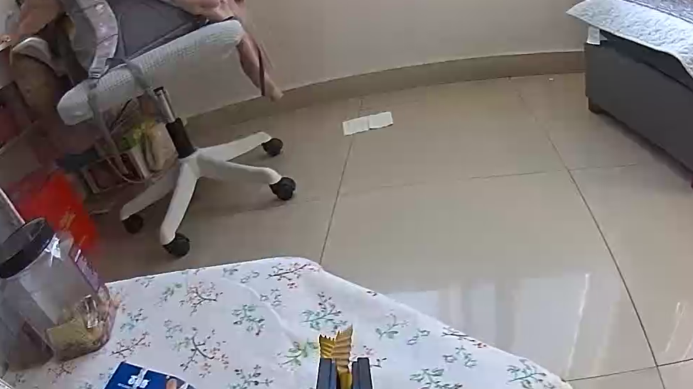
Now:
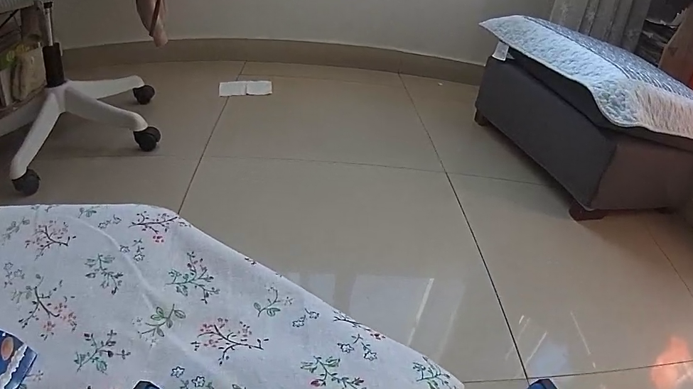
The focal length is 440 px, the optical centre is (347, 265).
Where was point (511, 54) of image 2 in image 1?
[603, 36]
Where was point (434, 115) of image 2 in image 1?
[550, 113]
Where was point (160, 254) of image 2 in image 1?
[295, 298]
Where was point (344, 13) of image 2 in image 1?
[441, 30]
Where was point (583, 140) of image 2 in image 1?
[687, 110]
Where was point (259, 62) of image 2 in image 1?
[376, 95]
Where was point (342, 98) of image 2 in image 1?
[459, 114]
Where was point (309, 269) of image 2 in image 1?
[446, 287]
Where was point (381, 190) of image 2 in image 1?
[507, 200]
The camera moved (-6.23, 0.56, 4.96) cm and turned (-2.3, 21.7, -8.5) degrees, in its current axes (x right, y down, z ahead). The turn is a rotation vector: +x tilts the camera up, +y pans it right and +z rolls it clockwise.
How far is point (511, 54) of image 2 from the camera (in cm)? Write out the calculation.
Same point in image 1: (603, 36)
Lens distortion: too large to triangulate
Depth ~ 108.8 cm
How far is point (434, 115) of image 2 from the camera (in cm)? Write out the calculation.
Same point in image 1: (550, 113)
Lens distortion: too large to triangulate
Depth ~ 129.1 cm
